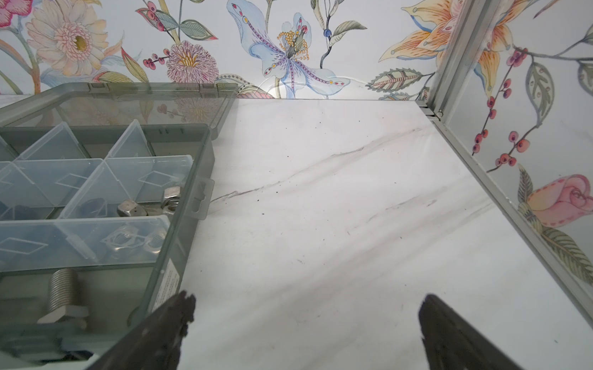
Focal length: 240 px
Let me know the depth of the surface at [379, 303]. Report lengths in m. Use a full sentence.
In this image, the depth of the surface at [379, 303] is roughly 0.189 m.
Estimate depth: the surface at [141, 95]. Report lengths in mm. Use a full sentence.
The distance from the camera to the surface at [141, 95] is 419 mm.
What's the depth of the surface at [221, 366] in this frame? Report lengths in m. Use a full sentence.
The surface at [221, 366] sits 0.162 m from the camera.
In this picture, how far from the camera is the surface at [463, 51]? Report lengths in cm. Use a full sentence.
The distance from the camera to the surface at [463, 51] is 37.1 cm.
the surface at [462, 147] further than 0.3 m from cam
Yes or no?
Yes
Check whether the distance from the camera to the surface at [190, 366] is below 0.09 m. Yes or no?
No
